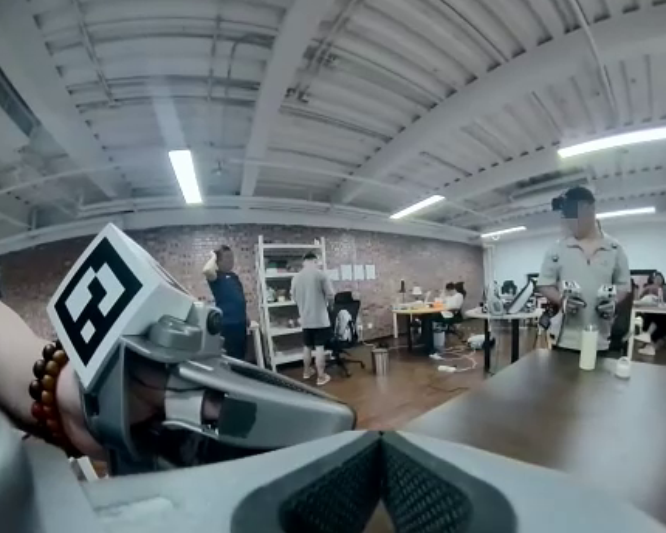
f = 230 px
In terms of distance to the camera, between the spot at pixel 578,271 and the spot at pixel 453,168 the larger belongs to the spot at pixel 453,168.
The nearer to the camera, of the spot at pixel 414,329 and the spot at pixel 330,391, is the spot at pixel 330,391.
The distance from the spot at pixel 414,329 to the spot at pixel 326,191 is 3.15 m.
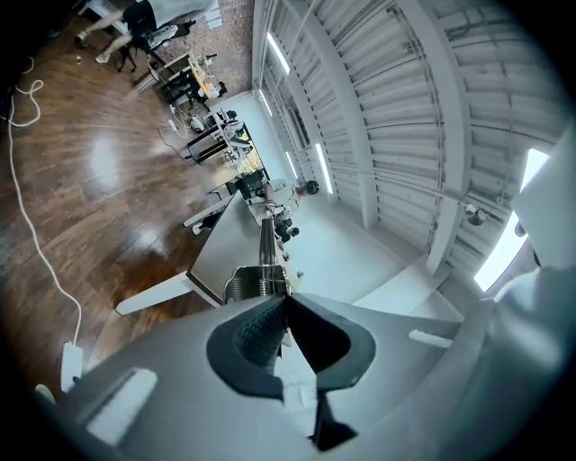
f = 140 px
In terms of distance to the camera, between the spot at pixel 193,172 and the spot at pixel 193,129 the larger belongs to the spot at pixel 193,129.
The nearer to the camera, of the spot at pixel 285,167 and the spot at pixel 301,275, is the spot at pixel 301,275.
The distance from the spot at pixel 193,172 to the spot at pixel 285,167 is 4.03 m.
